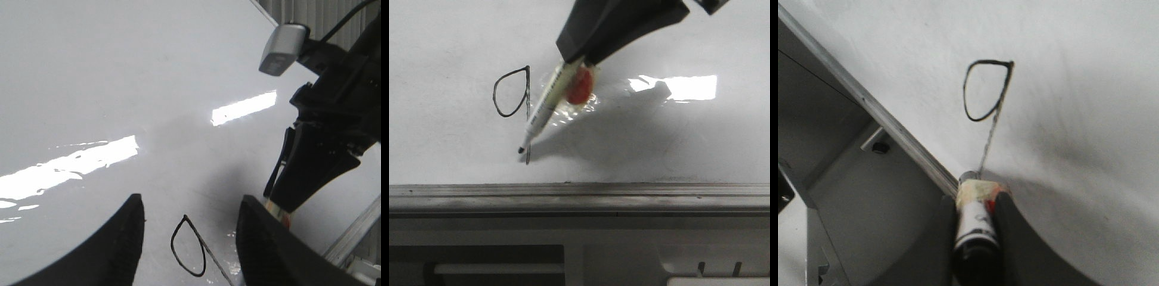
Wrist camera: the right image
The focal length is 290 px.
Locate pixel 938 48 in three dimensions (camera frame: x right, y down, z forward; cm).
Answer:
(-2.3, -6.3, 20.8)

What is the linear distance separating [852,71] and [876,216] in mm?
1150

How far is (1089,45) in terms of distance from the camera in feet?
0.45

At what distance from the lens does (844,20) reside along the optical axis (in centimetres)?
29.0

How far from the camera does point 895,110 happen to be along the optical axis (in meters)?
0.28

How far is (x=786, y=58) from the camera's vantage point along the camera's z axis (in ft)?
3.08

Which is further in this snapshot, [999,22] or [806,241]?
[806,241]

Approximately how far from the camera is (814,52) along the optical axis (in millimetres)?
365

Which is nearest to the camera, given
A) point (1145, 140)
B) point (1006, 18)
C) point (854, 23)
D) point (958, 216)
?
point (958, 216)

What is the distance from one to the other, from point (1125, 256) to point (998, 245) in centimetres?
11.5

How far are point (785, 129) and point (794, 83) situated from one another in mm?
220

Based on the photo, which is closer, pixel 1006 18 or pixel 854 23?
pixel 1006 18

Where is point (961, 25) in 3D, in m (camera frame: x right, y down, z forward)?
(-0.006, -0.071, 0.186)

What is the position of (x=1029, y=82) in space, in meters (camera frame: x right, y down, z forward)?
(0.033, -0.031, 0.166)

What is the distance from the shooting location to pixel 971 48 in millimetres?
187

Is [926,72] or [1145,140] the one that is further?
[926,72]

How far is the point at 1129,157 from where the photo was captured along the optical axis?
0.14m

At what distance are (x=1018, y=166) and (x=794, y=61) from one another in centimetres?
102.0

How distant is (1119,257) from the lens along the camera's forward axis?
161 millimetres

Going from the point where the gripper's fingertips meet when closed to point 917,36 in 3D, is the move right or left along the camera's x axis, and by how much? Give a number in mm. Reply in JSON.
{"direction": "left", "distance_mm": 41}

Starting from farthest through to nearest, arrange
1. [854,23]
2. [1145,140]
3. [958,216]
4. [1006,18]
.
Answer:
[854,23]
[1006,18]
[1145,140]
[958,216]

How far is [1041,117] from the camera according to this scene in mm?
167

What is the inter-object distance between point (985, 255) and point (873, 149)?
140.8 cm

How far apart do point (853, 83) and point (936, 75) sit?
14.4 cm

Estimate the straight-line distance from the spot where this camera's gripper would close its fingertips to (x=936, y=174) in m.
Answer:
0.14

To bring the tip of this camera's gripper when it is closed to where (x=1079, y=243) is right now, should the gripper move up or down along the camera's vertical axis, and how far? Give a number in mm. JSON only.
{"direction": "down", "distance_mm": 32}

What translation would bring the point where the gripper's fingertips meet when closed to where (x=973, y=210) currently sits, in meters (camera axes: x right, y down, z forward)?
(0.000, -0.007, -0.019)
